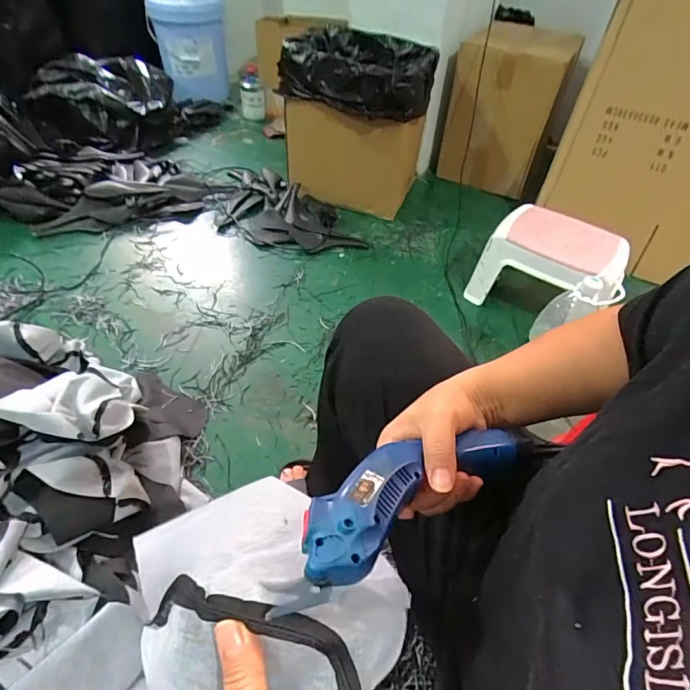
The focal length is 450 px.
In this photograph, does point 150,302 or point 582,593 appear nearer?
point 582,593

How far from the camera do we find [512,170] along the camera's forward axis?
1.540m

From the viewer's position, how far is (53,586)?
1.846 feet

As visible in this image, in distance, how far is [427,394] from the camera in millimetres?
383

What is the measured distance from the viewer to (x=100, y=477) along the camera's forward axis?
70.5cm

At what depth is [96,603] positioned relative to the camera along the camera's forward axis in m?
0.577

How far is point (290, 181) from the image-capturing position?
1389 millimetres

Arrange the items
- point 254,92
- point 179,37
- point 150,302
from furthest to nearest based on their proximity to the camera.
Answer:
point 254,92 > point 179,37 > point 150,302

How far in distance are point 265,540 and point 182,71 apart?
183.1 centimetres

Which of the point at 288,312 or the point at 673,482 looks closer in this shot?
the point at 673,482

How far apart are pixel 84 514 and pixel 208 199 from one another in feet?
3.310

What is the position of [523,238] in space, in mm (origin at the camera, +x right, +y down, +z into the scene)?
(417, -250, 1053)

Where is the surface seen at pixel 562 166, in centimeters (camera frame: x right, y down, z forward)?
(60.2, -49.4, 124.8)

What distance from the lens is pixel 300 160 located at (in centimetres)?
130.7

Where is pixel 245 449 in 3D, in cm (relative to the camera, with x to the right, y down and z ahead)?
(-19.0, 20.0, 85.7)

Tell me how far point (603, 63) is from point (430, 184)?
1.856 feet

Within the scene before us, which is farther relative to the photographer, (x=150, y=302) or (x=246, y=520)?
(x=150, y=302)

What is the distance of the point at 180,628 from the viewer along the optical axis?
0.241 m

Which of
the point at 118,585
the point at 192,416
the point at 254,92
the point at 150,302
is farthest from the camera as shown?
the point at 254,92

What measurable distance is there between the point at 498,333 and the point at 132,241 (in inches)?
39.93

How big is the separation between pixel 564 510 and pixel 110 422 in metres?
0.717

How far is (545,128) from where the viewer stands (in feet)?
4.546

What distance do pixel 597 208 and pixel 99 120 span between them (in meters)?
1.559
